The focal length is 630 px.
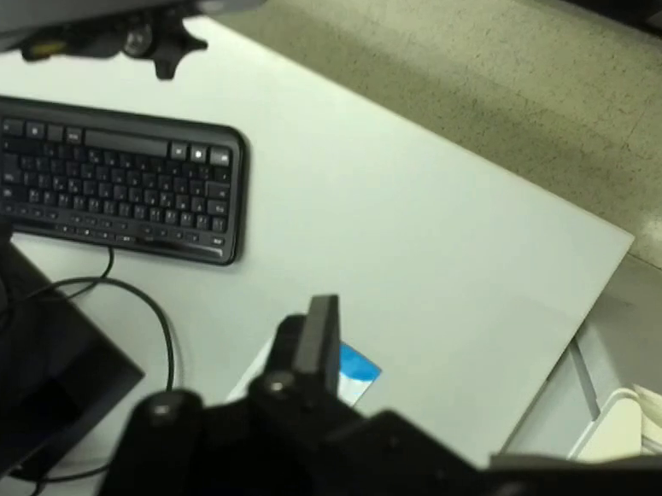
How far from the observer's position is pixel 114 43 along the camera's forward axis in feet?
0.906

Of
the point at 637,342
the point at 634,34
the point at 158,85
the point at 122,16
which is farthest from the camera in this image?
the point at 634,34

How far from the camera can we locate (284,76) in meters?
0.736

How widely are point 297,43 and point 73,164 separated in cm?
83.7

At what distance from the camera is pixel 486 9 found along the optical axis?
4.502ft

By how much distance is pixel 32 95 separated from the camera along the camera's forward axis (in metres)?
0.829

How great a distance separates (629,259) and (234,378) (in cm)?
95.0

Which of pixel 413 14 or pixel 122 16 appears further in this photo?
pixel 413 14

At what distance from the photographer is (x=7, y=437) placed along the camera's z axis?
81.3 centimetres

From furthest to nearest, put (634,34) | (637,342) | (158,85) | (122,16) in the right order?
(634,34), (158,85), (637,342), (122,16)

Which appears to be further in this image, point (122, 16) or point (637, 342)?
point (637, 342)

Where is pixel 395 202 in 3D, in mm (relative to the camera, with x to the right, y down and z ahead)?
(77, -53, 733)

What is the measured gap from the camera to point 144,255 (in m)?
0.837

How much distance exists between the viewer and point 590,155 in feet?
4.494

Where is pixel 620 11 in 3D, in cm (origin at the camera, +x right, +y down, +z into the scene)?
(59.6, -48.8, 124.1)

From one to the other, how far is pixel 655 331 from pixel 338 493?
80.5 cm

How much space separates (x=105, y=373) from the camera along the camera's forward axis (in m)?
0.892

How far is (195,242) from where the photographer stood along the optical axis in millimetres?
789

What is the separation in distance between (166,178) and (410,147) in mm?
296

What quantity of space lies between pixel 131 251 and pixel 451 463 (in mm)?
780

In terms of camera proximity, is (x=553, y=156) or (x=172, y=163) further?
(x=553, y=156)

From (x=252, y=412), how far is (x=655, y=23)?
127.1 centimetres

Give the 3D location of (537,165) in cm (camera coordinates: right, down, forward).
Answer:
(47.7, -19.2, 140.7)
